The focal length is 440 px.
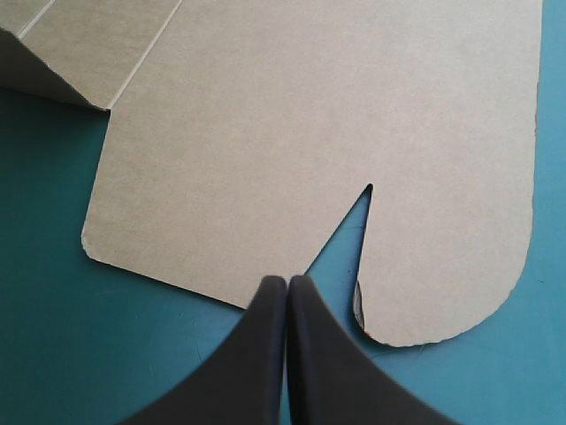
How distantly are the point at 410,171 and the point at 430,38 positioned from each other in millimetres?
126

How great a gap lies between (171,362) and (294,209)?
0.108 meters

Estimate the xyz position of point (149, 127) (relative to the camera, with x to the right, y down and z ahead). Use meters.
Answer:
(-0.088, -0.043, 0.289)

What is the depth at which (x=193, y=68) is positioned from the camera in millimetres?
314

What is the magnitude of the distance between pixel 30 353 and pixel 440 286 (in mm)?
220

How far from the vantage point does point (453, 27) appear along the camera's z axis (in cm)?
35.0

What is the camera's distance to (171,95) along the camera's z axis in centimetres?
30.2

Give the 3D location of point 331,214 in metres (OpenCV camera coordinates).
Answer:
(0.030, 0.014, 0.266)

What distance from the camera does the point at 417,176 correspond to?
28.1 centimetres

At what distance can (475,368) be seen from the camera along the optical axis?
9.06 inches

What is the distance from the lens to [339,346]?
0.083m

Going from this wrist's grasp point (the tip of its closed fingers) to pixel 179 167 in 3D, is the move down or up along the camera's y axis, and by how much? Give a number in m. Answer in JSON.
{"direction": "up", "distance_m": 0.047}

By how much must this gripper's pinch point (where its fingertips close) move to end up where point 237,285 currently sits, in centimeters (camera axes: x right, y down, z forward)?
(-2.6, 2.0, 12.0)

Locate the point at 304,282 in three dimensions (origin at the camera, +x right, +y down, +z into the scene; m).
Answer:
(0.006, 0.023, 0.114)

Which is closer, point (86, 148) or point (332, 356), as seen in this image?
point (332, 356)

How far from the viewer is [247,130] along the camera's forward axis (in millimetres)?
292

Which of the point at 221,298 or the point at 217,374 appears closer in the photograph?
the point at 217,374

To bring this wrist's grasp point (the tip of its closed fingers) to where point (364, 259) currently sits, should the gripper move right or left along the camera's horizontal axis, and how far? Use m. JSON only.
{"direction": "right", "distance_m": 0.047}

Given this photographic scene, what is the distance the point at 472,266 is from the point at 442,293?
0.026 metres

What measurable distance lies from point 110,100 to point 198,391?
0.869ft

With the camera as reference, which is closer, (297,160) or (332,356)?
(332,356)

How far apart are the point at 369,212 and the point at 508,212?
88 millimetres

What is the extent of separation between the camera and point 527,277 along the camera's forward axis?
25.5cm

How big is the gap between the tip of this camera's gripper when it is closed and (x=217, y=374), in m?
0.051

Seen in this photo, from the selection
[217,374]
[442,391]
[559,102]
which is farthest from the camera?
[559,102]

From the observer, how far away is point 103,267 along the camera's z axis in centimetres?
24.4

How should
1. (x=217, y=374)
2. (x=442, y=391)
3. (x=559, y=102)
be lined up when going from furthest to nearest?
1. (x=559, y=102)
2. (x=442, y=391)
3. (x=217, y=374)
